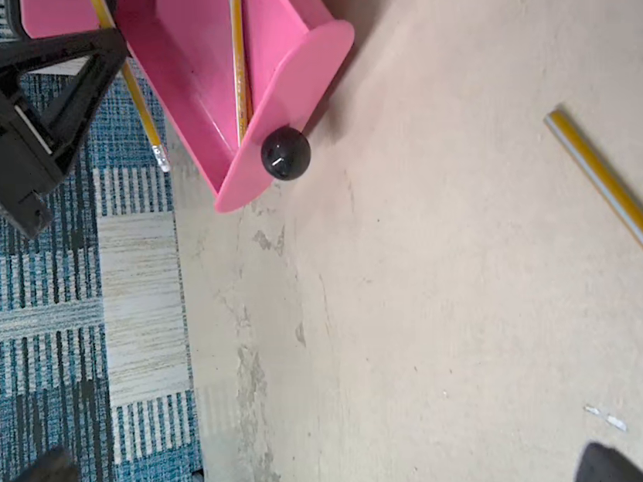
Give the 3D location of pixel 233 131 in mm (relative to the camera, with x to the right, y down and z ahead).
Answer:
(-66, -77, 385)

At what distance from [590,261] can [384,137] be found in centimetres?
13.7

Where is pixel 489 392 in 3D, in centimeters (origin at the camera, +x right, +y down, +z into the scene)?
(7.8, 6.5, 25.0)

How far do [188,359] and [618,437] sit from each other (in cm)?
70.6

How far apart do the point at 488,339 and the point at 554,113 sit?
10.2 cm

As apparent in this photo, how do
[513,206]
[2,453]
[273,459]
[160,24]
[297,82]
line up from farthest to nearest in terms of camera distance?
1. [2,453]
2. [273,459]
3. [160,24]
4. [297,82]
5. [513,206]

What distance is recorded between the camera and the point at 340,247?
1.169ft

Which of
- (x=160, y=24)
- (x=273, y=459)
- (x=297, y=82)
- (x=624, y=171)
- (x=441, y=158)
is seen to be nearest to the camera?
(x=624, y=171)

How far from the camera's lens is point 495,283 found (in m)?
0.24

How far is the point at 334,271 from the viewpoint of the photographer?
368 mm

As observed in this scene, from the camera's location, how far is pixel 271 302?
47.3 cm

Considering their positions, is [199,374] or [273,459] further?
[199,374]

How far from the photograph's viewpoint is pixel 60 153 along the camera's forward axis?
0.27m

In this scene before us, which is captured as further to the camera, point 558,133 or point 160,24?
point 160,24

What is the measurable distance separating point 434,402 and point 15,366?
64.6 cm

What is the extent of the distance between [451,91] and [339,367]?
0.662ft

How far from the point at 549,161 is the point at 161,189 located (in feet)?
2.37

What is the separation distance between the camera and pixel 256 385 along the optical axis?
523 mm

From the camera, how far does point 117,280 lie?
790 mm

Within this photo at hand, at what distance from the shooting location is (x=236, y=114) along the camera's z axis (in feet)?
1.18

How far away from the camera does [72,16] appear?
36.5cm

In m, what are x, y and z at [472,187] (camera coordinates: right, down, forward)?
(0.070, -0.024, 0.242)
